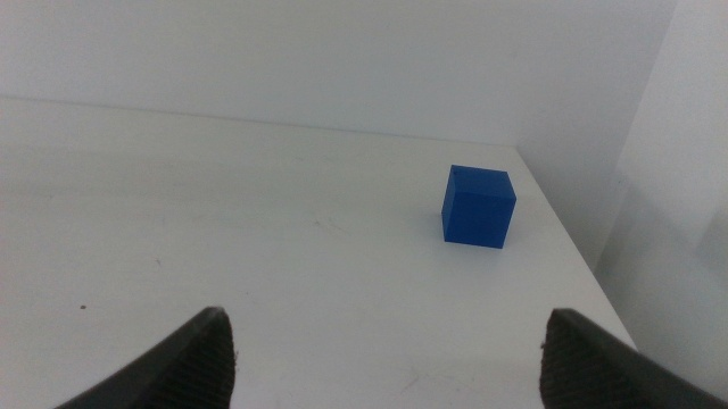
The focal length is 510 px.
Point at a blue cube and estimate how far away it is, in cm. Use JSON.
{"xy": [479, 205], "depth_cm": 43.1}
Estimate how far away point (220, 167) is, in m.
0.524
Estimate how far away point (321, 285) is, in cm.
38.2
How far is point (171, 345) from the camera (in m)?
0.094
